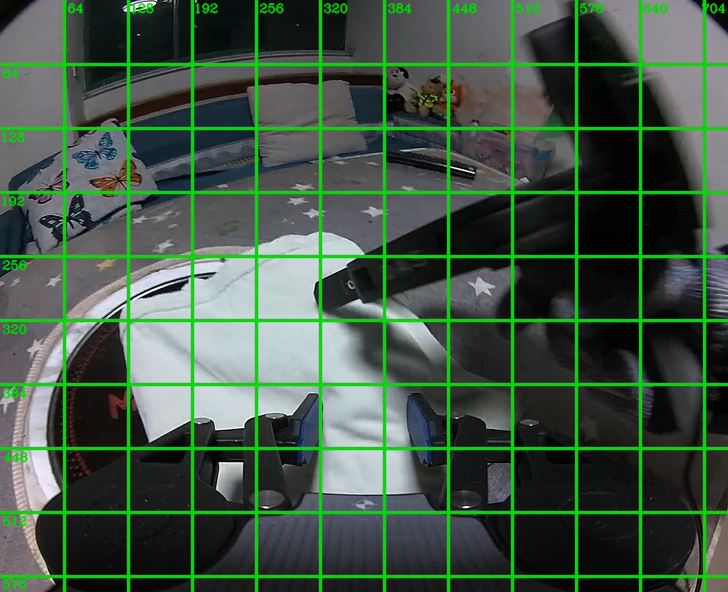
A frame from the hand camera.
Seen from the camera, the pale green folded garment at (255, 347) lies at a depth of 0.18 metres.
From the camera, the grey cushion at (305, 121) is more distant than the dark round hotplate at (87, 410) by 1.34 metres.
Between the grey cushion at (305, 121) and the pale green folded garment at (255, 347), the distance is 1.70 metres.
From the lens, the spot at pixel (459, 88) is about 1.57 metres away.
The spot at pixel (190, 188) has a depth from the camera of 1.29 metres.
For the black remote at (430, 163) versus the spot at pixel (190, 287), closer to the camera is the spot at pixel (190, 287).
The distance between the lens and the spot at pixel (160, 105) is 1.36 metres.
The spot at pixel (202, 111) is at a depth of 1.30 metres.
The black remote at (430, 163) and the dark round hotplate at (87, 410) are 0.57 metres apart.
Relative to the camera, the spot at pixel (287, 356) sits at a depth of 0.18 metres.
